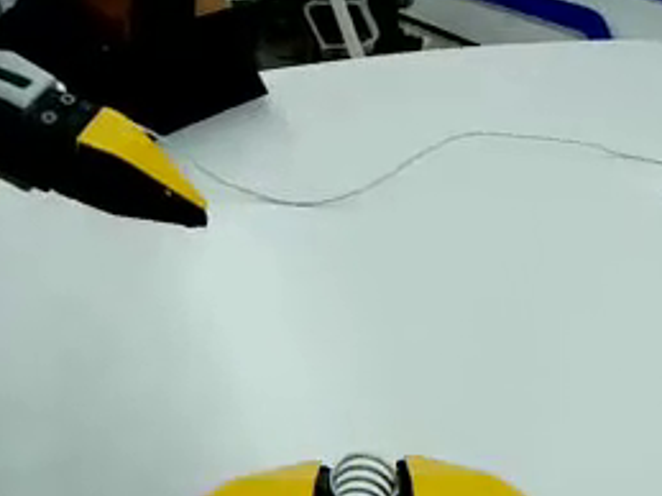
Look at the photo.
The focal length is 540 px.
- distance camera point (x=37, y=428)
Roughly is fine.
- 24cm.
- Okay, how far behind point (x=42, y=494) does point (x=415, y=31) sit? Roughly is fine.
- 397cm.
- Say how far point (x=377, y=141) is from point (x=42, y=494). Roughly is fine.
- 41cm.
- what is the distance from camera to point (x=377, y=141) minus the distance to point (x=118, y=418)
Roughly is fine.
- 26cm.
- does the camera sit more than 60cm from point (x=31, y=425)
- No.
- I want to know how far point (x=203, y=354) is from the camera. Roughly is fine.
- 29cm.
